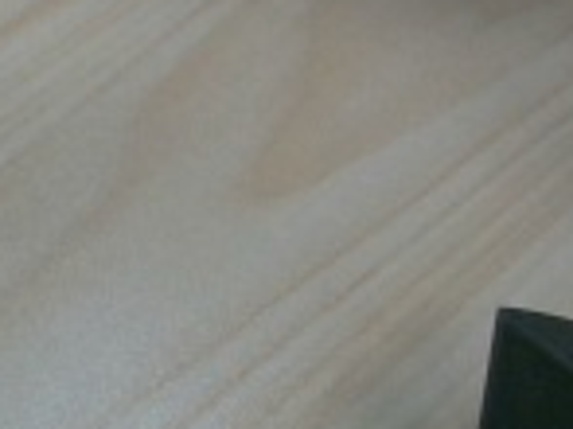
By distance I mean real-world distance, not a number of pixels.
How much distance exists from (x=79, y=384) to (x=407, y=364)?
0.046 m

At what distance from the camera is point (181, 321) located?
4.72 inches

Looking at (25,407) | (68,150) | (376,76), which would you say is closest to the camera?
(25,407)

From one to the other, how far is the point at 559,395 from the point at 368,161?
0.064 metres

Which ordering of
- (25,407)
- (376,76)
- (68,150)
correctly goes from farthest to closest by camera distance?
(376,76)
(68,150)
(25,407)

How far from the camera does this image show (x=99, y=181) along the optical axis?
0.131 metres

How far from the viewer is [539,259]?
139 mm

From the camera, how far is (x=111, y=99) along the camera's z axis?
0.140 metres

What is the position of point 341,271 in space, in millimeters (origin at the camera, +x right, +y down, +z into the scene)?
(8, 9, 130)

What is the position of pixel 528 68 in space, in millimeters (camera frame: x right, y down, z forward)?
(40, -25, 162)

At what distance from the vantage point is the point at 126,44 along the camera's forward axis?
0.148 meters

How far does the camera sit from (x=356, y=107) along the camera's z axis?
5.88 inches

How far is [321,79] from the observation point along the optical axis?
0.152 metres

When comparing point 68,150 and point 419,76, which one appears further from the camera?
point 419,76

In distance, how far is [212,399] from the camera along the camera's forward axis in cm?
11.4

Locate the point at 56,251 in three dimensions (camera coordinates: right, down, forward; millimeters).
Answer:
(-34, 5, 122)

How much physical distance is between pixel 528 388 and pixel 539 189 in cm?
6.2

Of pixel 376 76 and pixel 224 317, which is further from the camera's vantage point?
pixel 376 76

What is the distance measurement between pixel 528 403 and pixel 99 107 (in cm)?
8.2

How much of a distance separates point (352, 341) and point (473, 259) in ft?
0.081

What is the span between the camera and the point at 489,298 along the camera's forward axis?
132 mm

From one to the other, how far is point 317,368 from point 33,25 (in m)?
0.078

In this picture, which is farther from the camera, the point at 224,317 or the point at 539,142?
the point at 539,142
